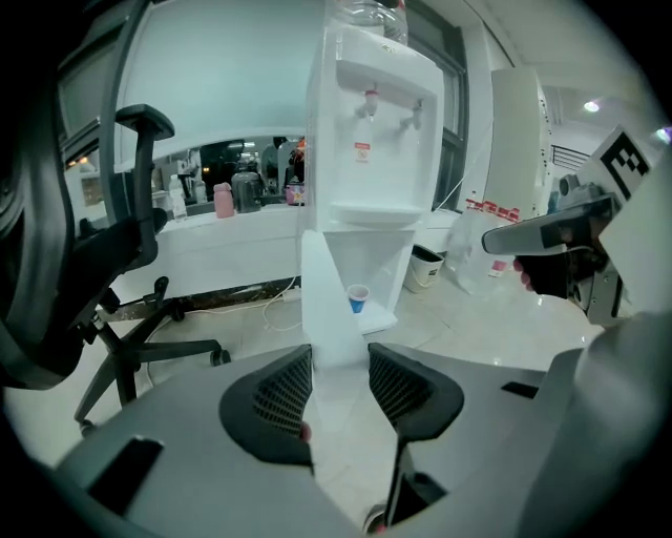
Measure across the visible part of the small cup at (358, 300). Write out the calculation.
Real span ≈ 9.5 cm
Edges: (358, 285), (358, 312)
Span in pixels = 312 - 285 = 27 px
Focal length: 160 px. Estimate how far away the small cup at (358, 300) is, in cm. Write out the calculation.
Distance = focal length × real span / span in pixels = 160 × 9.5 / 27 = 56.3 cm
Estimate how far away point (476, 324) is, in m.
0.570
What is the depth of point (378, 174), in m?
0.313
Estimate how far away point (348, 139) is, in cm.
26.1
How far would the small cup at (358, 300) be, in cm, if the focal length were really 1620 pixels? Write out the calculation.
Distance = focal length × real span / span in pixels = 1620 × 9.5 / 27 = 570.0 cm
